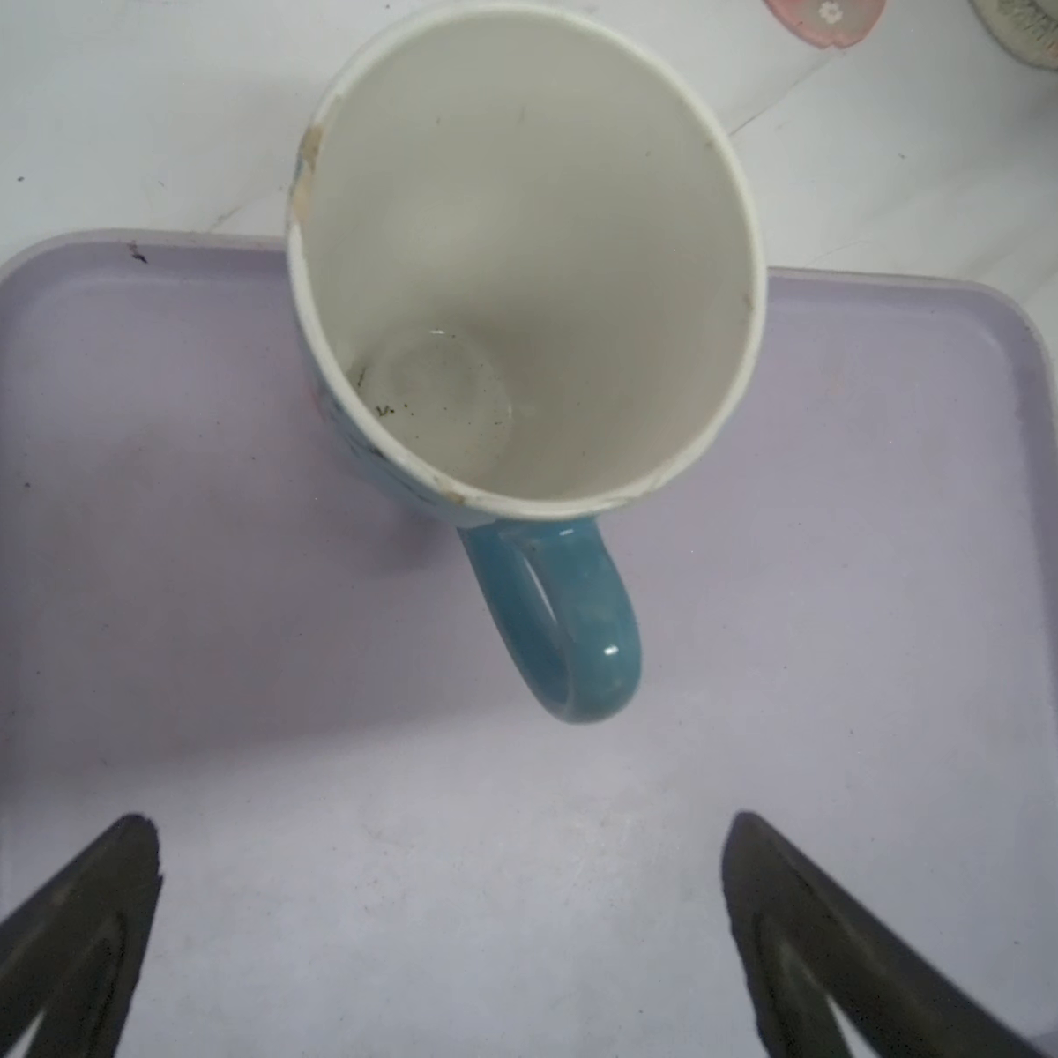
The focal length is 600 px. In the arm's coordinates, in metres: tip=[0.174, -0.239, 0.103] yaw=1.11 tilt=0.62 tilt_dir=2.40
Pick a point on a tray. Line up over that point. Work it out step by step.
Tray: pixel (887, 733)
Going straight down, the gripper lands at: (377, 730)
Offset right in the image ≈ 0.186 m
Offset up in the image ≈ -0.009 m
Image right, in the arm's axes = (cos(yaw), sin(yaw)) = (cos(1.11), sin(1.11)) = (0.445, 0.896)
Image up, in the arm's axes = (-sin(yaw), cos(yaw)) = (-0.896, 0.445)
Move = offset right × image right + offset up × image up = 0.186 × (0.445, 0.896) + (-0.009) × (-0.896, 0.445) = (0.091, 0.163) m
New position = tip + move = (0.174, -0.239) + (0.091, 0.163) = (0.265, -0.076) m
Length of the move = √(0.091² + 0.163²) = 0.187 m
Lined up before moving (within 0.02 m)? 0.187 ≥ 0.02, so no
